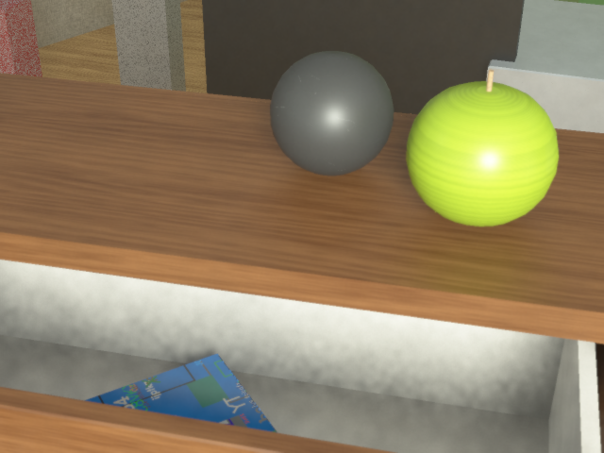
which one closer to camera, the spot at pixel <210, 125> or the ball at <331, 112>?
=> the ball at <331, 112>
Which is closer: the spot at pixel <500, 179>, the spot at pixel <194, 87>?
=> the spot at pixel <500, 179>
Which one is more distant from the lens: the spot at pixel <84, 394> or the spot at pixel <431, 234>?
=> the spot at pixel <84, 394>
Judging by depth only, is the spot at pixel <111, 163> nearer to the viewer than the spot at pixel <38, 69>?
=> yep
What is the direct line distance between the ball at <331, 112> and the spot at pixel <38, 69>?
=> 115.6 inches
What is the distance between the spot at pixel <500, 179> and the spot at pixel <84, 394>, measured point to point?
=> 11.7 inches
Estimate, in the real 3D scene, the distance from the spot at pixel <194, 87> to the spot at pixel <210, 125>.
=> 125.2 inches
